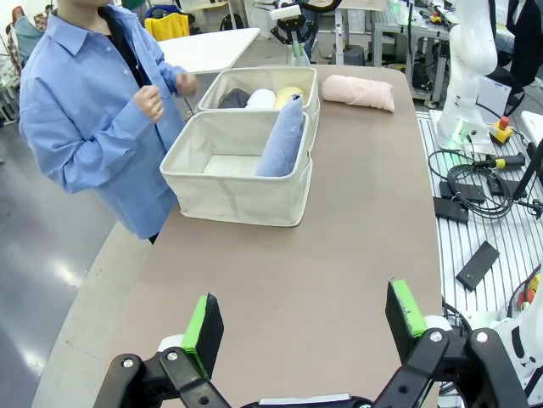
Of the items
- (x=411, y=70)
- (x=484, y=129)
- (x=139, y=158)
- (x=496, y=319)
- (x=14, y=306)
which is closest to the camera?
(x=496, y=319)

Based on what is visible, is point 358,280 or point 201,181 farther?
point 201,181

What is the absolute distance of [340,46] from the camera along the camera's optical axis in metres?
2.27

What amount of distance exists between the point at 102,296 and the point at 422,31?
9.487 ft

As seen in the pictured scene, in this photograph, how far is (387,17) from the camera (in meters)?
2.16

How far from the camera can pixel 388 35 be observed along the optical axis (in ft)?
9.11

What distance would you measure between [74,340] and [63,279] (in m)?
0.48

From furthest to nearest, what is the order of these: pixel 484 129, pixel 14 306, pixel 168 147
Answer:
pixel 14 306 > pixel 484 129 > pixel 168 147

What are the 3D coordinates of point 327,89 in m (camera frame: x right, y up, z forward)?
(0.174, 0.359, 0.876)

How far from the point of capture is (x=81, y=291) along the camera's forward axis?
1582mm

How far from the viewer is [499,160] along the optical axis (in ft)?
2.68

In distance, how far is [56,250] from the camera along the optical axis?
182.9 centimetres

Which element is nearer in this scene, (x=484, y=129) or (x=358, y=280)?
(x=358, y=280)

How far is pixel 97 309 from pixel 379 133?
1.66 metres

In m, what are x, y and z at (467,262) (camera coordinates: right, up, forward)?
(0.500, -0.137, 0.659)

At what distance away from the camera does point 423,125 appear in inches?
40.63

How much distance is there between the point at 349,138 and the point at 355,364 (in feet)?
1.86

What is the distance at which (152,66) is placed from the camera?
68.2 centimetres

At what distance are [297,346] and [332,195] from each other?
0.34 metres

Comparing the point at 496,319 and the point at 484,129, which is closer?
the point at 496,319

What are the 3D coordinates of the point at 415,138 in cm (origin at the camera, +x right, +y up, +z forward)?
(39.8, 19.0, 76.7)

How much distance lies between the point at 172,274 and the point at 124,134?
1.012ft

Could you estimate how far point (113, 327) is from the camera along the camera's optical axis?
55.56 inches
